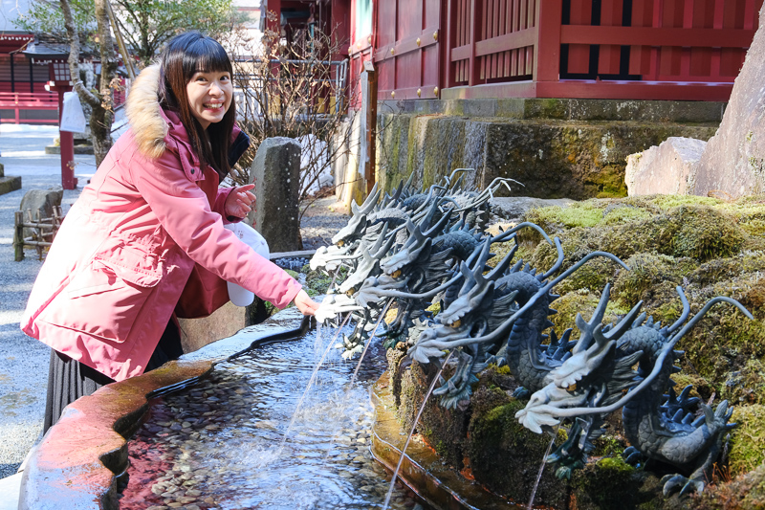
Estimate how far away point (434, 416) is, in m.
2.367
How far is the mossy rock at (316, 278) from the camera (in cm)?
590.6
